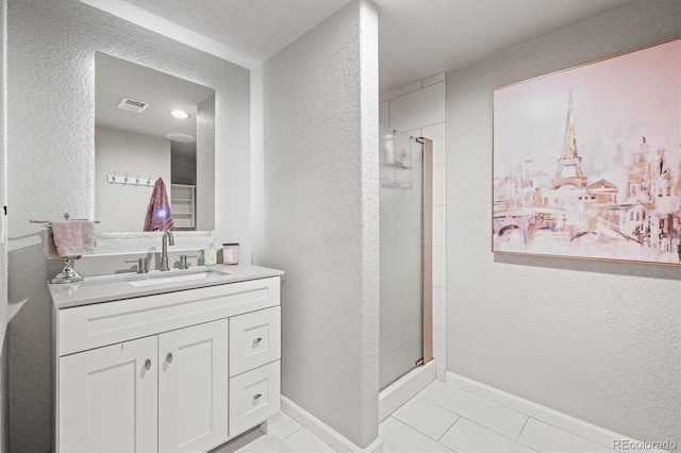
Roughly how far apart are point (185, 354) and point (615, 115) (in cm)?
239

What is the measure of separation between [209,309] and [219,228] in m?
0.72

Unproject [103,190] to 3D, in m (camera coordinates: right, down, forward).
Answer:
(-1.23, -0.19, 1.64)

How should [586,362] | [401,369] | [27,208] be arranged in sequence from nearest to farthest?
1. [27,208]
2. [586,362]
3. [401,369]

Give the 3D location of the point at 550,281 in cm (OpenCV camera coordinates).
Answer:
(124, 32, 185)

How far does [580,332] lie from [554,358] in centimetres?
22

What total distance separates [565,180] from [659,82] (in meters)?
0.56

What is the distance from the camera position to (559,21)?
68.3 inches

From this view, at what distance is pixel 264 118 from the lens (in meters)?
2.18

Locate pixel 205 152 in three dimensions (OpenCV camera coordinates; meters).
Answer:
(-0.86, -0.47, 2.01)

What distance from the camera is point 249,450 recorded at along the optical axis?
63.3 inches

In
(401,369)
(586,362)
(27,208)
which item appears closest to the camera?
(27,208)

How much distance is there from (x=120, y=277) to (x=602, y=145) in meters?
2.59

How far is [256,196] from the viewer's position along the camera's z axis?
2.21m

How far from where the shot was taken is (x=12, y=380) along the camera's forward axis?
4.59 feet

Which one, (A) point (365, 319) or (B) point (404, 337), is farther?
(B) point (404, 337)

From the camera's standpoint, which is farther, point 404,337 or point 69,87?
point 404,337

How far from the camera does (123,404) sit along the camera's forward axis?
1234mm

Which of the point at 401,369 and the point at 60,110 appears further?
the point at 401,369

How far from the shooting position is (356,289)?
156 centimetres

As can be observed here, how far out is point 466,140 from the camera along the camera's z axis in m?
2.21

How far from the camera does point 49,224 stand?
4.62ft

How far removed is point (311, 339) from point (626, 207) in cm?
179
